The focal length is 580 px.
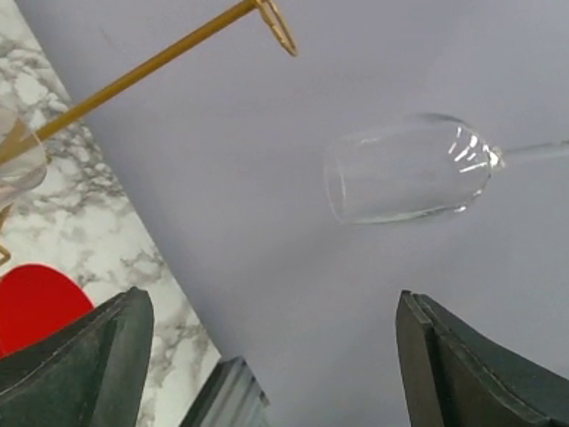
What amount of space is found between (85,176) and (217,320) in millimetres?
286

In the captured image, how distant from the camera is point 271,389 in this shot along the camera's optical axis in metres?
0.88

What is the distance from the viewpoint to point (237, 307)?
0.85 metres

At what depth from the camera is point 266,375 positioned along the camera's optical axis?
0.87m

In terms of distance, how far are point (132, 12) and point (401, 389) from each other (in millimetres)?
645

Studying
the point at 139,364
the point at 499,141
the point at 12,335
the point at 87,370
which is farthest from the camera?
the point at 499,141

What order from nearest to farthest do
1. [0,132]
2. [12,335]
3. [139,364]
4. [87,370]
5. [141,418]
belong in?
[87,370]
[139,364]
[0,132]
[12,335]
[141,418]

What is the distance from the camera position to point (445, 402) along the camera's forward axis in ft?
0.34

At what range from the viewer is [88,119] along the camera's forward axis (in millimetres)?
801

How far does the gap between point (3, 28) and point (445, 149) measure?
0.60 m

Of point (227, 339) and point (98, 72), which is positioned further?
point (227, 339)

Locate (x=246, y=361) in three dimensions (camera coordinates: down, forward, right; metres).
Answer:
(0.228, 0.873, -0.058)

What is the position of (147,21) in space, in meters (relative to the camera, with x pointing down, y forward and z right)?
(-0.251, 0.761, -0.179)

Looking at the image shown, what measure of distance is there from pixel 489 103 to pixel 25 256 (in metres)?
0.55

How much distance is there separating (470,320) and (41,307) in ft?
1.93

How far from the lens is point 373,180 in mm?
345

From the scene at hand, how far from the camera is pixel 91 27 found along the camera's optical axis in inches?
30.60

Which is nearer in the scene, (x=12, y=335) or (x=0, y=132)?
(x=0, y=132)

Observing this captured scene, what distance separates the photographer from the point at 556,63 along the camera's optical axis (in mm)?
666

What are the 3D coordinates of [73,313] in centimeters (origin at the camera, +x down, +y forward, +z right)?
(6.7, 38.1, -14.0)

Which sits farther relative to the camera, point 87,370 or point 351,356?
point 351,356

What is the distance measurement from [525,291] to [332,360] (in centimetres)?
29.0

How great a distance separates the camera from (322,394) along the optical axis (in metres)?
0.86
